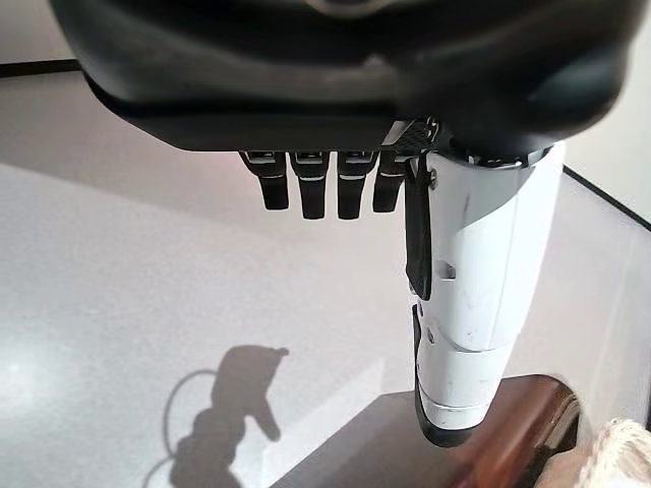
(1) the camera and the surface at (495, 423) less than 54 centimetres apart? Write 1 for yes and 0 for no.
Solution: 1
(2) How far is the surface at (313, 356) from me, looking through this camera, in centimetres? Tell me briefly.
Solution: The camera is separated from the surface at (313, 356) by 59.3 centimetres.
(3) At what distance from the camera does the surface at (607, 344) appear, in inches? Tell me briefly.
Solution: The camera is separated from the surface at (607, 344) by 30.7 inches.
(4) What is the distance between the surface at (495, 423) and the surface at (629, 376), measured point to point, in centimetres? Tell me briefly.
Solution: The estimated distance from the surface at (629, 376) to the surface at (495, 423) is 68.4 centimetres.
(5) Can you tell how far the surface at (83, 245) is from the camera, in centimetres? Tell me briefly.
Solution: Seen from the camera, the surface at (83, 245) lies at a depth of 63.0 centimetres.
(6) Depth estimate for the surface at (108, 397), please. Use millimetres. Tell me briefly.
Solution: The distance between the lens and the surface at (108, 397) is 496 millimetres.
